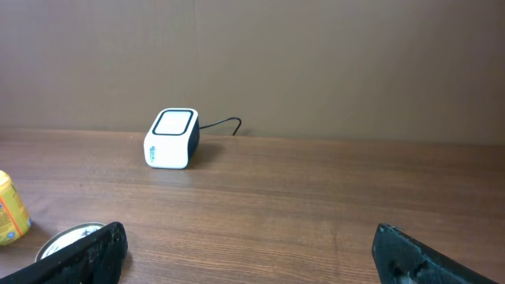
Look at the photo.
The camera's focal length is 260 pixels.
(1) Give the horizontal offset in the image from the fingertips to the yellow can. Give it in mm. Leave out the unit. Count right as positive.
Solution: -315
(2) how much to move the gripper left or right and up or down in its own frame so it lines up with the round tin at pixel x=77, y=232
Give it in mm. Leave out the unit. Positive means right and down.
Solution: [-212, 159]
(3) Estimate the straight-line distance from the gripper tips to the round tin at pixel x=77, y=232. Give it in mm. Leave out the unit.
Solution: 311
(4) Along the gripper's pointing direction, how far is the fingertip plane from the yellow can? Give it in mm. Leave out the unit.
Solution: 191
